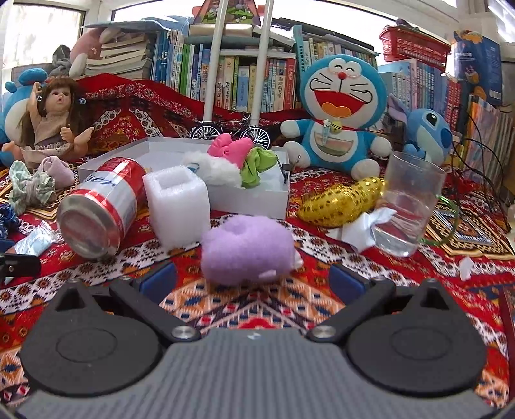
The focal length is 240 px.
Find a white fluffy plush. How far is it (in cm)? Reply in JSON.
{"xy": [215, 170], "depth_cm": 25.2}
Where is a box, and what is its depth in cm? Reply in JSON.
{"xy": [156, 153], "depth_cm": 46.7}
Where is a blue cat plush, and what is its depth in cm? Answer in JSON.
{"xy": [342, 91], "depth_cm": 37.5}
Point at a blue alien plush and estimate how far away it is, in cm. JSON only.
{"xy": [428, 136], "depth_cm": 39.8}
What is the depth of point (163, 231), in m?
0.199
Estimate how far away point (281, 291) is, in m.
0.176
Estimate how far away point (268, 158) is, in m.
0.317
